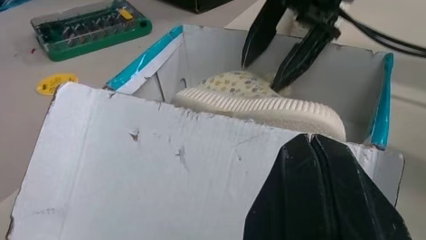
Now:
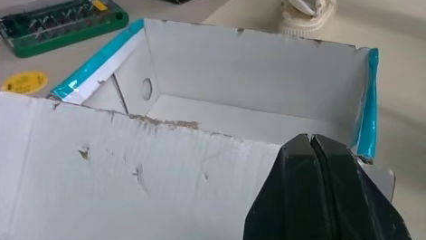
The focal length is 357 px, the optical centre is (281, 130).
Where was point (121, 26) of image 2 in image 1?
[145, 33]
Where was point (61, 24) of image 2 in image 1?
[91, 30]
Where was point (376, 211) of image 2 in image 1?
on the gripper
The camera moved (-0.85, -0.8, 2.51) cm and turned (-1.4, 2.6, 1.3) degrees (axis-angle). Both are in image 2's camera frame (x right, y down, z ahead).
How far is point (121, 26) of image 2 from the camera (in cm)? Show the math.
In image 1: (145, 33)
Lens distortion: small
With the camera's turn undone = (145, 33) rotated by (1.4, -2.6, -1.3) degrees = (123, 25)
Parallax in x = 123 - 121 = 2 px, too small to triangulate
Estimated depth ≈ 47.7 cm
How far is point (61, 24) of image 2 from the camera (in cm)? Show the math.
In image 1: (91, 30)
Lens distortion: small
With the camera's turn undone = (91, 30) rotated by (1.4, -2.6, -1.3) degrees = (66, 22)
Parallax in x = 66 - 61 = 5 px, too small to triangulate
Estimated depth ≈ 44.3 cm
